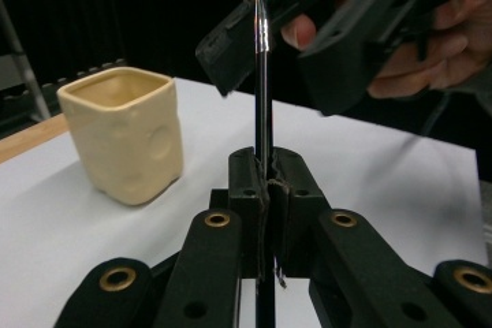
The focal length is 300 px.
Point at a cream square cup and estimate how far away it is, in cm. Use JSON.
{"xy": [123, 137], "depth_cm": 24.5}
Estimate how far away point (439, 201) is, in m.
0.31
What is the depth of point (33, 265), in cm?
24.4
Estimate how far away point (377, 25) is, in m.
0.12
